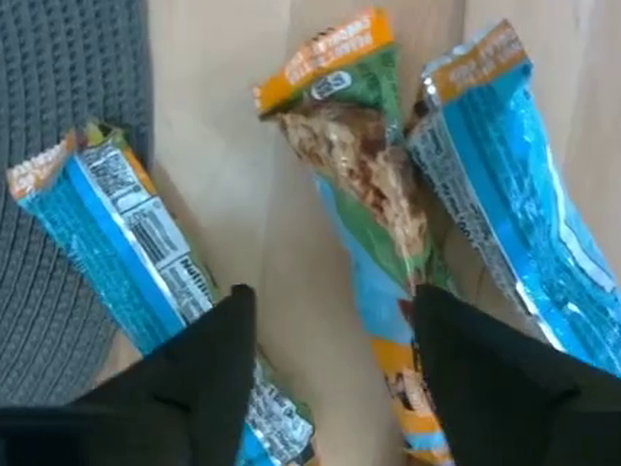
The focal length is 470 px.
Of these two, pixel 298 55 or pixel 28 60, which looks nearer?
pixel 298 55

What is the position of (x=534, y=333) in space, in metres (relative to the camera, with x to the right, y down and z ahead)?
(0.058, 0.026, 0.124)

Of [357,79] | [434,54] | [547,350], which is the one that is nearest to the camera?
[547,350]

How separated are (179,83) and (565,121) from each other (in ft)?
0.384

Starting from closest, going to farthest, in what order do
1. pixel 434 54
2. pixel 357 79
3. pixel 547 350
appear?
1. pixel 547 350
2. pixel 357 79
3. pixel 434 54

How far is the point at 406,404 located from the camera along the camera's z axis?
138mm

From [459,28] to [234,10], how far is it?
6.7 cm

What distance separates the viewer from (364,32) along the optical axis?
0.120m

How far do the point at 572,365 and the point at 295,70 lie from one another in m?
0.091

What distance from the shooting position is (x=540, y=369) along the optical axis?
68 mm

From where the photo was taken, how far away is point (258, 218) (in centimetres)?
14.9

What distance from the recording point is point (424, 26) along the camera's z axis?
139mm

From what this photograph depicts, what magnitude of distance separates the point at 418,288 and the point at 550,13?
0.094 metres

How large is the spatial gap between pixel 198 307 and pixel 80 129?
2.62 inches

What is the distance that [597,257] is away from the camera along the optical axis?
12.8cm

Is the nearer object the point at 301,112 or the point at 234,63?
the point at 301,112

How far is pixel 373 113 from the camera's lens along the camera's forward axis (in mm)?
120

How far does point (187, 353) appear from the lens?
0.071 m

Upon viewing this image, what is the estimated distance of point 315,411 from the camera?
0.508 feet

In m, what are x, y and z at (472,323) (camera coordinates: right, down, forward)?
(0.029, 0.016, 0.086)

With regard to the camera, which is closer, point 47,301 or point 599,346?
point 599,346

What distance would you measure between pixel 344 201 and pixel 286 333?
0.052 metres

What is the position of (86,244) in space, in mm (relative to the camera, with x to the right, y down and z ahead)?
(-64, 3, 133)
